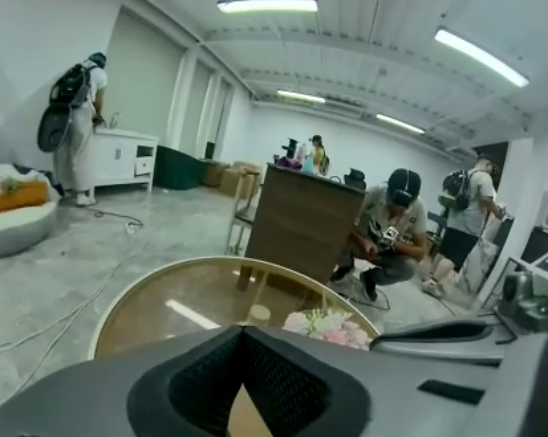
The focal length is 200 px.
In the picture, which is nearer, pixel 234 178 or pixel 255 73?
pixel 234 178

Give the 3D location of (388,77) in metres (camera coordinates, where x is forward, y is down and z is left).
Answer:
(3.041, -2.514, -2.114)

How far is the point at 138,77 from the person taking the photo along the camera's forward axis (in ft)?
7.08

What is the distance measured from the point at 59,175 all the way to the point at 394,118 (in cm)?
599.4

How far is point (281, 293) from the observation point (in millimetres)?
608

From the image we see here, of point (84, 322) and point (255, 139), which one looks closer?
point (84, 322)

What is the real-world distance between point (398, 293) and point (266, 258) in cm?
166.5

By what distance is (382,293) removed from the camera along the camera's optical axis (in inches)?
69.43

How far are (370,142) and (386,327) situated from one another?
505.2cm

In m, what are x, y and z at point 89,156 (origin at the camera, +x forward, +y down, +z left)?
(1.395, -0.626, 1.728)

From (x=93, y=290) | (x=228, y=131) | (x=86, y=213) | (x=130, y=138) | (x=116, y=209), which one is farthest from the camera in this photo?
(x=228, y=131)

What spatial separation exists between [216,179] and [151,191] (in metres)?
1.50

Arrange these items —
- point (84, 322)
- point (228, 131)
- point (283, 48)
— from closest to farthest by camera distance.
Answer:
point (84, 322)
point (283, 48)
point (228, 131)

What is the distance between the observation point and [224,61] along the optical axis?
11.595ft

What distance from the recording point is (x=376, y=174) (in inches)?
204.24

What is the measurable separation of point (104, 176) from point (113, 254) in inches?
51.48

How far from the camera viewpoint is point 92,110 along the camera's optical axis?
1.28m

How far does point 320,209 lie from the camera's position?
935 millimetres

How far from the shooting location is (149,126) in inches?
106.38

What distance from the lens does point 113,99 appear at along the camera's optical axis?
1.93 meters

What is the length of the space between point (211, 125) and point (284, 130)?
2002mm

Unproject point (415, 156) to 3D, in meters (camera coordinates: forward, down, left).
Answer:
(4.914, -1.670, -3.872)

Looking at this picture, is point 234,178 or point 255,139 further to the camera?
point 255,139
